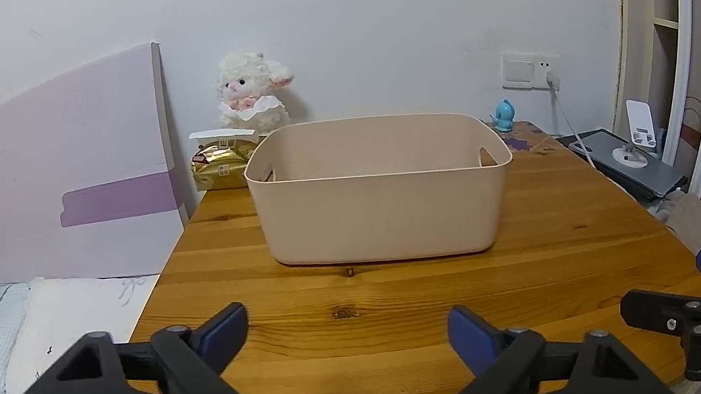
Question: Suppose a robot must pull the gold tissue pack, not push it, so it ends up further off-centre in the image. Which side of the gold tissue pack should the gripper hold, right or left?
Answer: left

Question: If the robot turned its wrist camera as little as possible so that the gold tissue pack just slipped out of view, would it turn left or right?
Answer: right

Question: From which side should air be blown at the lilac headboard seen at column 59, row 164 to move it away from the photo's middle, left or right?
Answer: right

